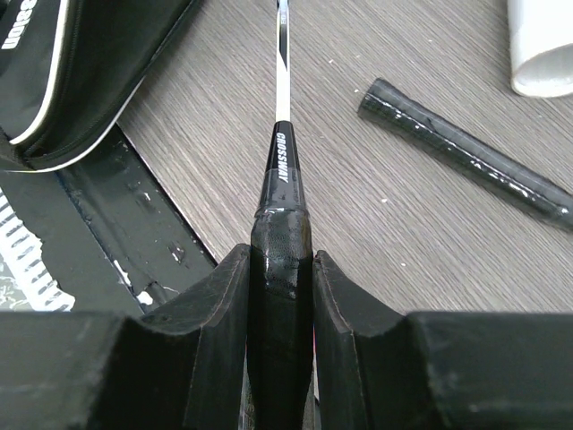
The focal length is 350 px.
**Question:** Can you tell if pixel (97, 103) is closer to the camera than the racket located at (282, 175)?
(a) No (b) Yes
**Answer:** a

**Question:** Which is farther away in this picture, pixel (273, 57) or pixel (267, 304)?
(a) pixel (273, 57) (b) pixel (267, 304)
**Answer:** a

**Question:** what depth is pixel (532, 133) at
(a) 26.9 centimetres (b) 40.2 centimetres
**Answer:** a

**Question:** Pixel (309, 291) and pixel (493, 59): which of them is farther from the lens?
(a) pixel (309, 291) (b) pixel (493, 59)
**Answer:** b

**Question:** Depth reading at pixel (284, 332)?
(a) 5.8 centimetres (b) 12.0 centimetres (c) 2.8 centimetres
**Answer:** b

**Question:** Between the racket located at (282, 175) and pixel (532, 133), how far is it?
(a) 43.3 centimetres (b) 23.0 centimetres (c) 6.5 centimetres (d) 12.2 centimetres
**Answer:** b

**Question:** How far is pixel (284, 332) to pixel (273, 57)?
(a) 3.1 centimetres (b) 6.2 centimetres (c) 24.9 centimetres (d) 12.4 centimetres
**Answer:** c

